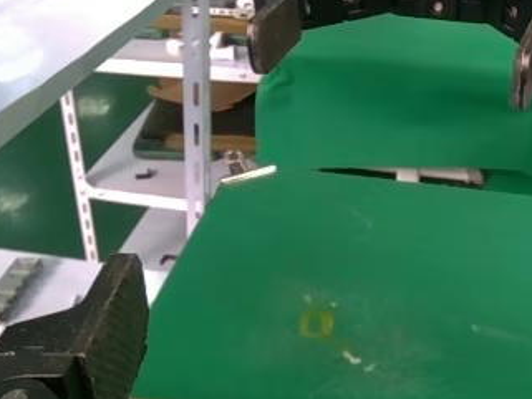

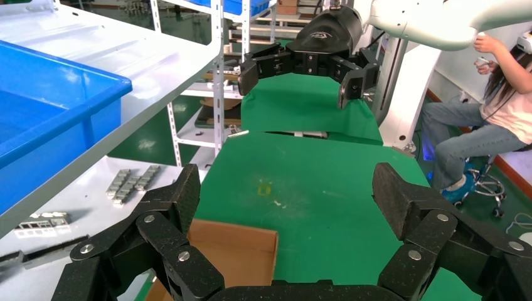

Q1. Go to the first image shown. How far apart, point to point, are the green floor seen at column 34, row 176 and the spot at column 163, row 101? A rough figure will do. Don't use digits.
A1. Fifty-six centimetres

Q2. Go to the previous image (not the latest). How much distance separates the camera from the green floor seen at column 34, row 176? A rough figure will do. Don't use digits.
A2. Two hundred forty-four centimetres

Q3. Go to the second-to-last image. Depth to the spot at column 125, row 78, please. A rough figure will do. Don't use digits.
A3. Three hundred ten centimetres

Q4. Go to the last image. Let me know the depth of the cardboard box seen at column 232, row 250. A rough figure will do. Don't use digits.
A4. Fifty-four centimetres

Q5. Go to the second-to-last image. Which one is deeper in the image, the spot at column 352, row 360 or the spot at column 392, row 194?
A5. The spot at column 392, row 194

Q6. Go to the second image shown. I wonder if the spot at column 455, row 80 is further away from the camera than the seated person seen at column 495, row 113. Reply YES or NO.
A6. YES

